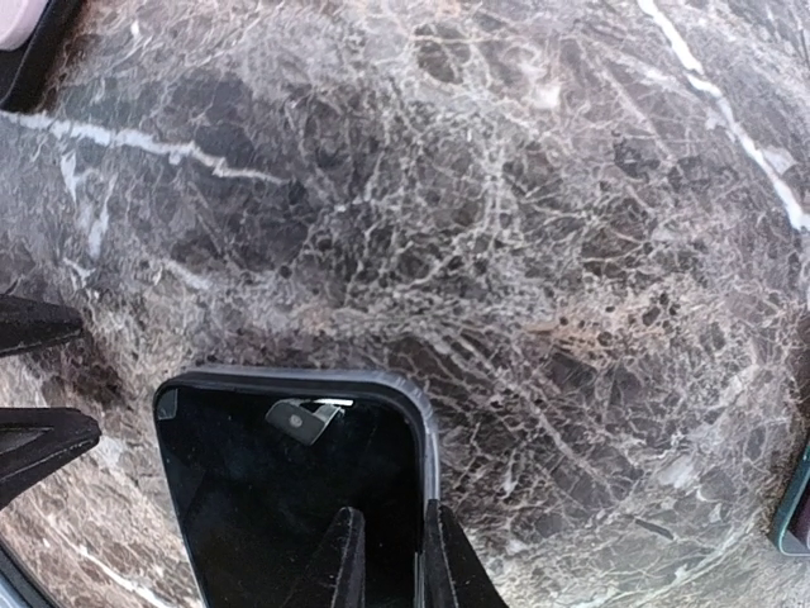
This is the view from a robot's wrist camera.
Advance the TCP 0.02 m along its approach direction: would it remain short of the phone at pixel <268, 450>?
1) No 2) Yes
1)
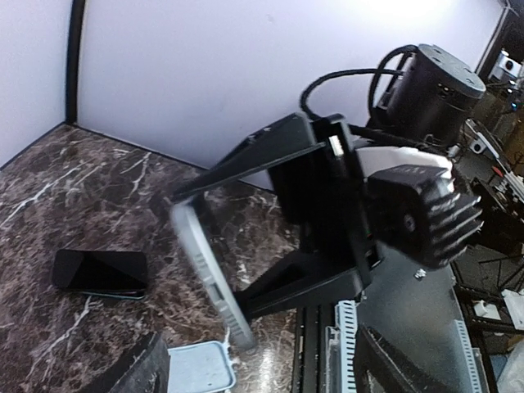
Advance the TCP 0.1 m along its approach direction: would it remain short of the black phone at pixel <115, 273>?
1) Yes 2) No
1)
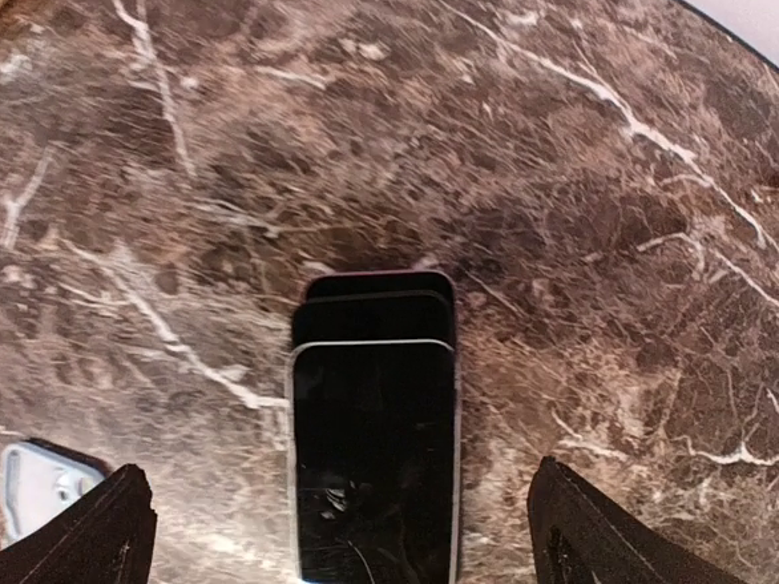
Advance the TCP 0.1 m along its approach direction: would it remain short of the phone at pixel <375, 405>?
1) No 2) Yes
1)
